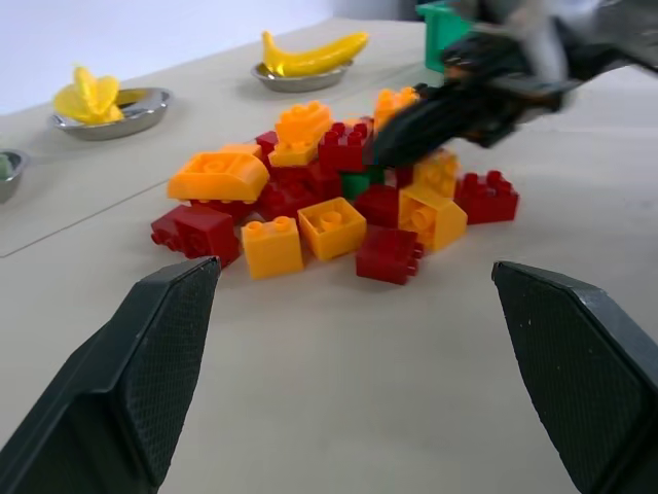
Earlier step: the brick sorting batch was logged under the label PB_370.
Can you tell me which is farther away, the point at (x=357, y=185) or the spot at pixel (x=132, y=140)? Answer: The spot at pixel (x=132, y=140).
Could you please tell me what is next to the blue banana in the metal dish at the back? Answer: The banana-shaped item in that dish is actually yellow, not blue.
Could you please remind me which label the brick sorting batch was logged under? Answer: The batch was logged under the label PB_370.
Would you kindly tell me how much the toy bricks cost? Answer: I'm sorry, but the price of the bricks can't be told from the photo.
please estimate depth for the spot at pixel (x=162, y=284) Answer: ~0.074m.
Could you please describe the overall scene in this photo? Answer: A pile of red, orange and green toy building bricks sits on a pale tabletop, with a blurry robotic arm reaching in from the right. Behind the pile are metal dishes, two of them holding yellow items, and a green container. Two dark gripper fingers frame the view at the bottom left and right.
